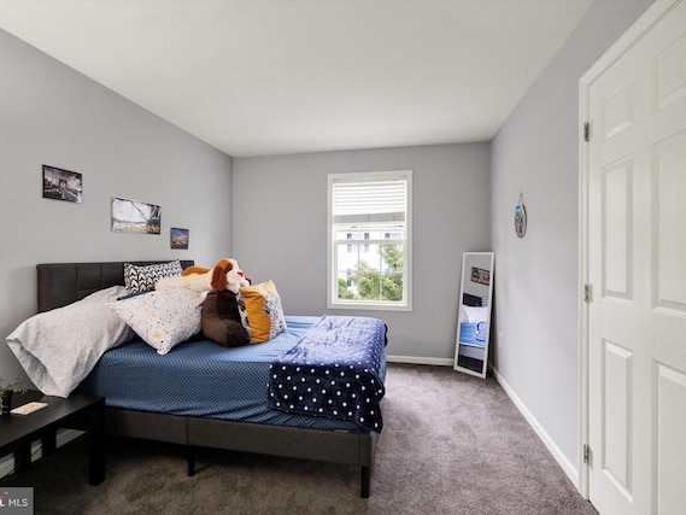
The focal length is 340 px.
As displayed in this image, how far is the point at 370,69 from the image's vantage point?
249 cm

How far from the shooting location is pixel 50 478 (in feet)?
6.43

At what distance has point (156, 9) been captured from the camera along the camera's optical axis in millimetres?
1864

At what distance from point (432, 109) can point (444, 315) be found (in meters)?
2.32

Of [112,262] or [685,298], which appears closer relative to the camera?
[685,298]

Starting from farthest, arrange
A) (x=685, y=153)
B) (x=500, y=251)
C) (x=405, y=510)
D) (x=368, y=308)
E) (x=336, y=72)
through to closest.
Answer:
(x=368, y=308)
(x=500, y=251)
(x=336, y=72)
(x=405, y=510)
(x=685, y=153)

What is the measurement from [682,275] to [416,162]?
3.24 meters

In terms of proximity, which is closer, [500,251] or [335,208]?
[500,251]

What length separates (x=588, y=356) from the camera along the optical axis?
1841mm

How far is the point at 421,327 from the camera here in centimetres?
421

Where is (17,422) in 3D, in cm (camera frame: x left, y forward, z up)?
(159, 164, -81)

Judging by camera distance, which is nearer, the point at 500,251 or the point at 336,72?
the point at 336,72

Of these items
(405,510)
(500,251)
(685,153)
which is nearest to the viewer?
(685,153)

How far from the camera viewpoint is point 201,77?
8.49 feet

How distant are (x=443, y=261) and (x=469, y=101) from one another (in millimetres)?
1803

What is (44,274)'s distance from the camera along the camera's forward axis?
218cm

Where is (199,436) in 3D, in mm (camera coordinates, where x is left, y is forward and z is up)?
(841, 1992, -1044)

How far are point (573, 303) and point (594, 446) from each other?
2.44 feet

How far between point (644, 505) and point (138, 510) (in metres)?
2.31

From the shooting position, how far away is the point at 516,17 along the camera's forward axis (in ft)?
6.50

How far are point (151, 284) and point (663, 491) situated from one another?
10.7ft

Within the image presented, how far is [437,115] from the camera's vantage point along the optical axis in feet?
10.9

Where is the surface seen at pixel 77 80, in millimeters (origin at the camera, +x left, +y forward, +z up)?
(1943, 2470, 1296)
